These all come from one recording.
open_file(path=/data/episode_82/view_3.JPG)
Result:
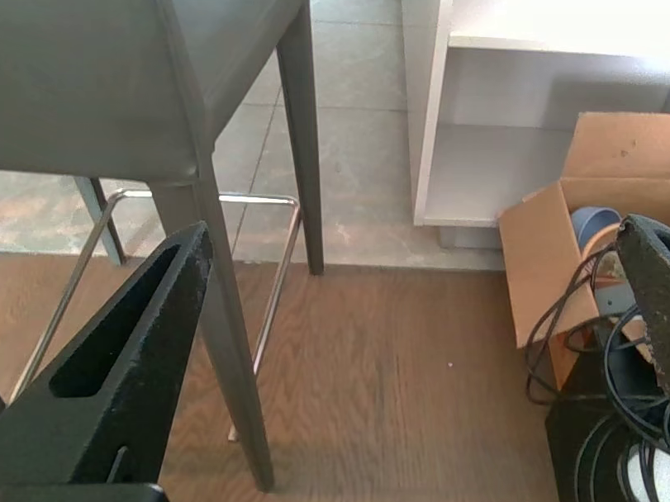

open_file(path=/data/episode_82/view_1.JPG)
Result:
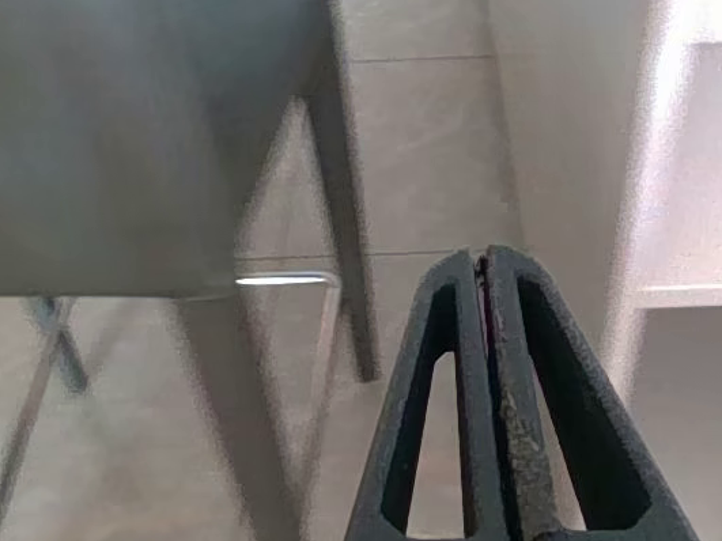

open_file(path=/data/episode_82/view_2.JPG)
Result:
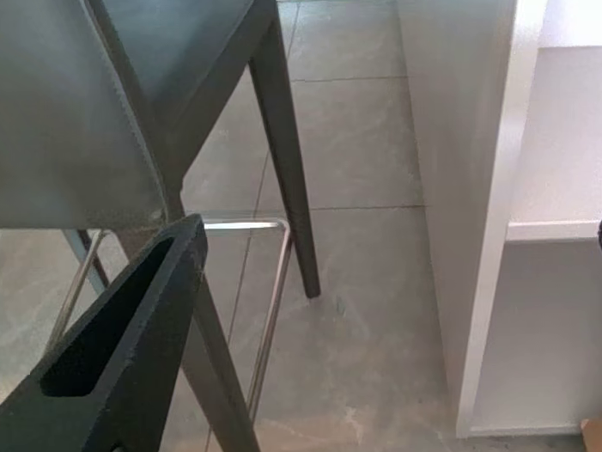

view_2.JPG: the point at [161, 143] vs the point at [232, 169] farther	the point at [232, 169]
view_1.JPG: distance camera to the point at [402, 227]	132 centimeters
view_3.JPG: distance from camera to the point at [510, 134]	112 centimeters
